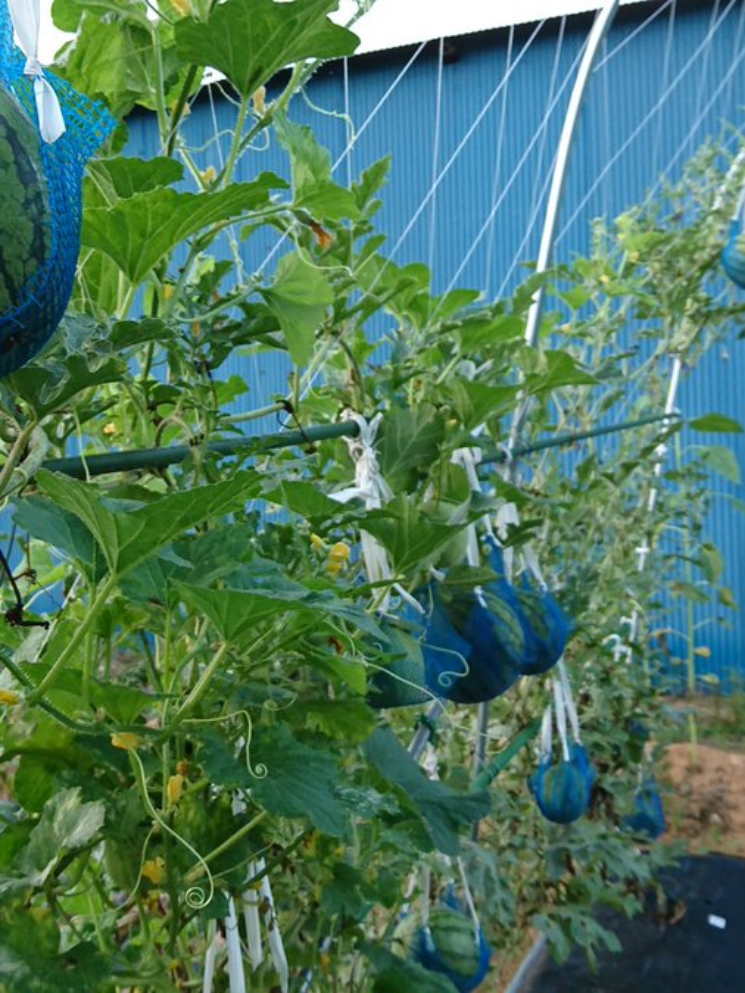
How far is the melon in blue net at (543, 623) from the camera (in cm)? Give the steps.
Opposite edges: (539, 583), (542, 675)
Physical size ≈ 12.1 cm
Apparent size = √((542 − 539)² + (675 − 583)²) = 92 px
Focal length ≈ 1170 px
Depth = focal length × physical size ÷ apparent size = 1170 × 12.1 ÷ 92 = 153.9 cm
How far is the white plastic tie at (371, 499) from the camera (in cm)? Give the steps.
Opposite edges: (349, 410), (380, 611)
Physical size ≈ 21.0 cm
Apparent size = √((380 − 349)² + (611 − 410)²) = 203 px
Depth = focal length × physical size ÷ apparent size = 1170 × 21.0 ÷ 203 = 121.0 cm
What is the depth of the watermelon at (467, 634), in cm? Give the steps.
Opposite edges: (480, 587), (480, 704)
Physical size ≈ 13.0 cm
Apparent size = 704 − 587 = 117 px
Depth = focal length × physical size ÷ apparent size = 1170 × 13.0 ÷ 117 = 130.0 cm
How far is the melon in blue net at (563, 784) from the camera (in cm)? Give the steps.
Opposite edges: (568, 745), (568, 824)
Physical size ≈ 13.9 cm
Apparent size = 824 − 745 = 79 px
Depth = focal length × physical size ÷ apparent size = 1170 × 13.9 ÷ 79 = 205.9 cm
